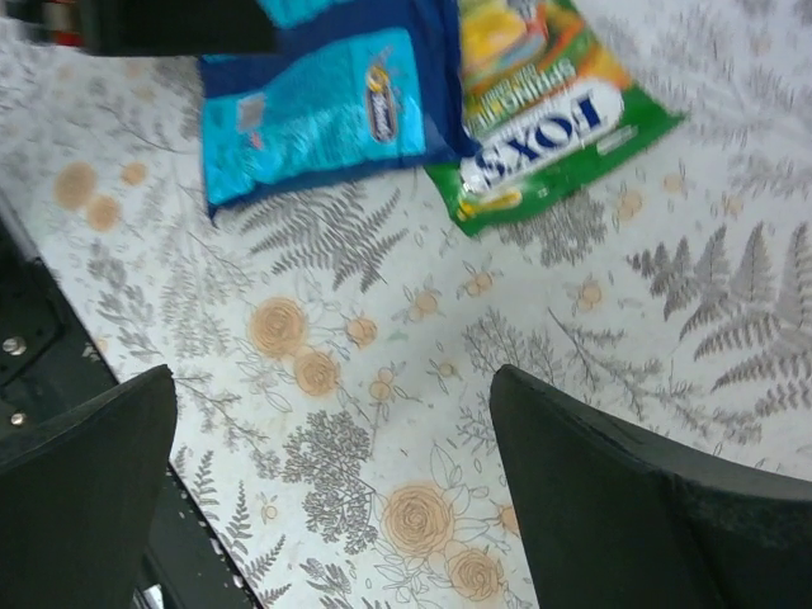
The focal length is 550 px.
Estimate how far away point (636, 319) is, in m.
0.30
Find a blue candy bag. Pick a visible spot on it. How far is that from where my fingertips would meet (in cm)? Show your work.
Where the fingertips would meet: at (332, 378), depth ≈ 14.9 cm
Blue candy bag: at (335, 111), depth ≈ 32.8 cm
Ahead = object depth - fingertip depth = 32.8 - 14.9 = 17.9 cm
Right of the fingertips ≈ 0.1 cm
Down from the fingertips ≈ -13.8 cm
Total distance = √(ahead² + right² + down²) = √(17.9² + 0.1² + (-13.8)²) = 22.6 cm
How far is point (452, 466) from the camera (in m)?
0.32
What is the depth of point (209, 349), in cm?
37.3
